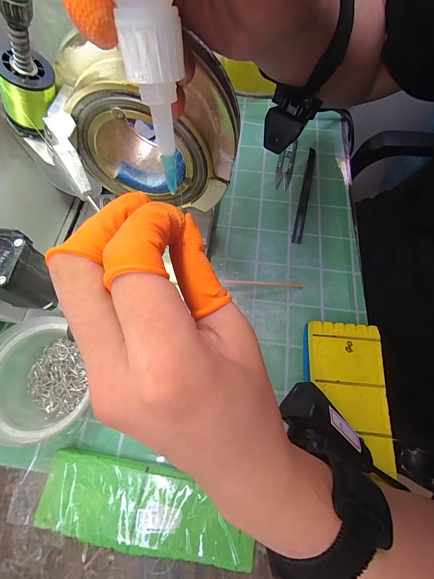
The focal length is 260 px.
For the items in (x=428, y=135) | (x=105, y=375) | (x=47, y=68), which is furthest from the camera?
(x=428, y=135)

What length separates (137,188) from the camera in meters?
0.199

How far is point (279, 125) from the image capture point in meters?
0.221

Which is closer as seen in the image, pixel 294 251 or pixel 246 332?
pixel 246 332

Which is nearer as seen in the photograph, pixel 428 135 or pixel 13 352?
pixel 13 352

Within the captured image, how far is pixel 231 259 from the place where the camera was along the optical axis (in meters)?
0.309

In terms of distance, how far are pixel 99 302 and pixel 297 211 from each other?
0.999ft

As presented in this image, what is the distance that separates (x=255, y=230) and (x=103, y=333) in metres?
0.268

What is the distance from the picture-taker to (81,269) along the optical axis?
8.7cm

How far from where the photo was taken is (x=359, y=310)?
286 millimetres

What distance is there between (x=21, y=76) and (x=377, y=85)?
33.9 centimetres

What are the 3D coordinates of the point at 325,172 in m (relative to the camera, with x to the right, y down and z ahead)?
(0.152, -0.164, 0.358)

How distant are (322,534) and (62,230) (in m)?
0.345

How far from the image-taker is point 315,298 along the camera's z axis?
0.292m

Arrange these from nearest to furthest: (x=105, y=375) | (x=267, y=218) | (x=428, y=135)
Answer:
(x=105, y=375)
(x=267, y=218)
(x=428, y=135)

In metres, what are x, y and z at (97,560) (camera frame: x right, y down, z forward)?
(-0.097, 0.221, 0.207)

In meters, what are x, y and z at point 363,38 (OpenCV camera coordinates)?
(0.139, -0.239, 0.242)

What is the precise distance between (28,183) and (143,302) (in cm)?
25.5

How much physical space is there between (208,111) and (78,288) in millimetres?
134

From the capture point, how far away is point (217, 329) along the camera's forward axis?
0.119m

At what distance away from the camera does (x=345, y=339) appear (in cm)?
24.9

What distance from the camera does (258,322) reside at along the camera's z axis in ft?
0.921

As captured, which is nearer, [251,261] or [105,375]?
[105,375]
